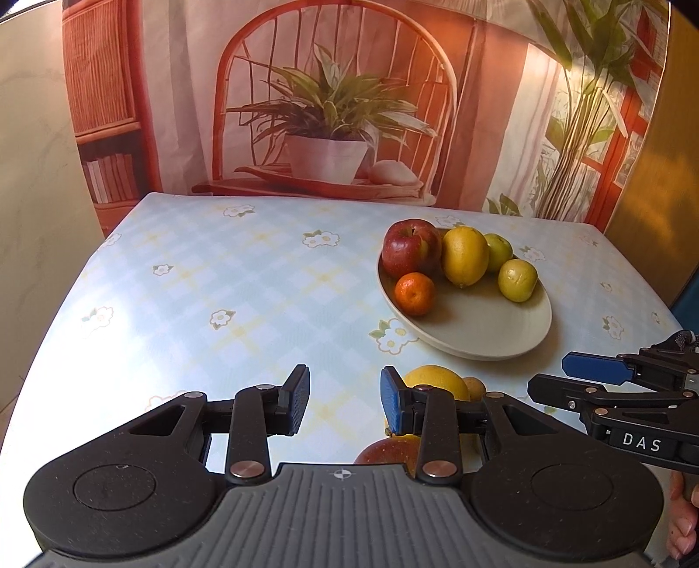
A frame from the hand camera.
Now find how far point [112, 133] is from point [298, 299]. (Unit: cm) 51.5 cm
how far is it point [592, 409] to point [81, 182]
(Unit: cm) 90.7 cm
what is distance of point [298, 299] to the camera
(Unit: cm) 32.1 cm
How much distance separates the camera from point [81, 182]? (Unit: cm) 54.4 cm
